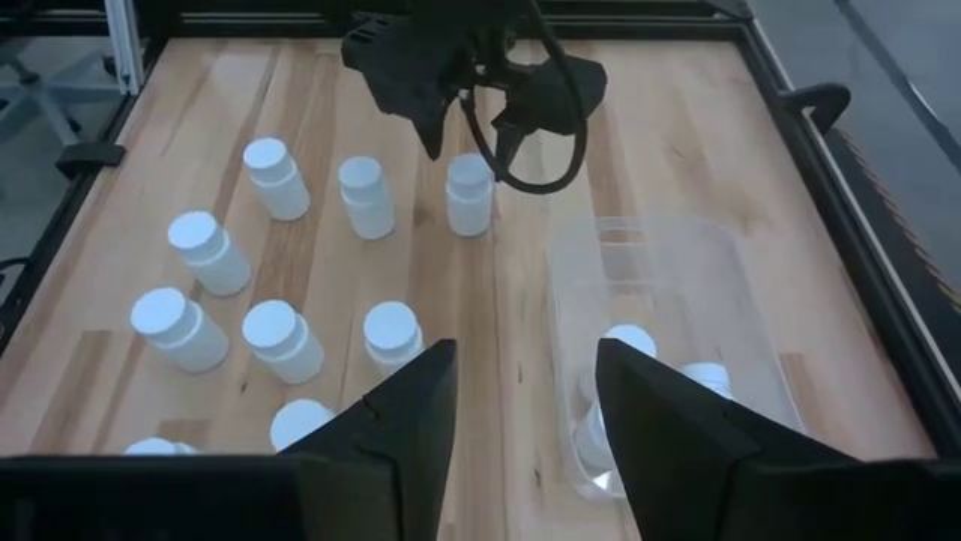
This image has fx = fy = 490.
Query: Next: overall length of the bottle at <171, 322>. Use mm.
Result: My estimate is 76 millimetres.
